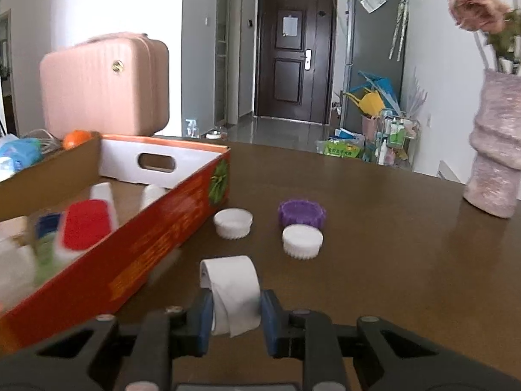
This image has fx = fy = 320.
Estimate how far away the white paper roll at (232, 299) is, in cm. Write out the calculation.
Real span ≈ 3.5 cm
Opposite edges: (223, 257), (241, 334)
Span in the image = √((241 - 223)² + (334 - 257)²) = 79 px
Depth = focal length · real span / span in the image = 320 · 3.5 / 79 = 14.2 cm
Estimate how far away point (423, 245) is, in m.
0.337
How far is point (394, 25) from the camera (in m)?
2.222
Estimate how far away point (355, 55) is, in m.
2.545
